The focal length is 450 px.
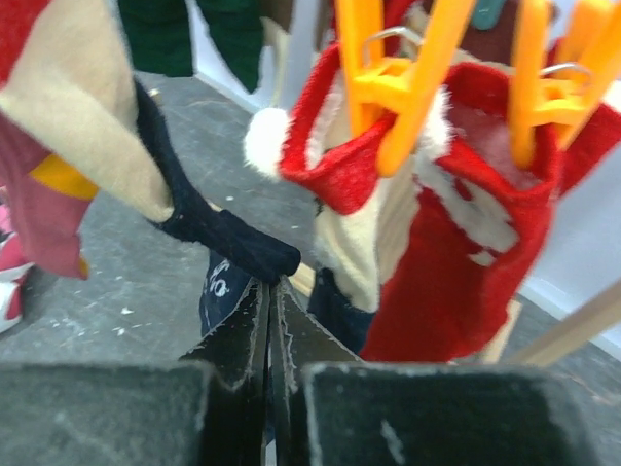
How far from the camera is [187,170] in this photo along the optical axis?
624mm

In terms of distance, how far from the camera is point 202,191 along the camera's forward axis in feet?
1.983

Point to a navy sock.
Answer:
(222, 237)

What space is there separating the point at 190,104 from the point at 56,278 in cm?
34.9

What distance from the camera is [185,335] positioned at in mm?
483

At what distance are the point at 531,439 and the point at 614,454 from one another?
578 mm

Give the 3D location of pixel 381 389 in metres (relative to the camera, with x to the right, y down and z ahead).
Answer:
(0.005, 0.012, 0.033)

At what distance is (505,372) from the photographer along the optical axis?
3.5 centimetres

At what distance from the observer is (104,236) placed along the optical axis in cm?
54.2

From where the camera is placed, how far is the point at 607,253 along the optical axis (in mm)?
501

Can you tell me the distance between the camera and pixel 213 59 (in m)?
0.733

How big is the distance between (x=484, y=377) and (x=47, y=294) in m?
0.553

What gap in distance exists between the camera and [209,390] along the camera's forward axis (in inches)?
1.33

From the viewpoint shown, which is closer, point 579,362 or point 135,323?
point 135,323

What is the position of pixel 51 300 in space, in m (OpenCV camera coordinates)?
(-0.295, 0.077, 0.482)

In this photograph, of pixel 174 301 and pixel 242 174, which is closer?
pixel 174 301

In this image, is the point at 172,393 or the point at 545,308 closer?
the point at 172,393

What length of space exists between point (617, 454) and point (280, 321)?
0.539 m
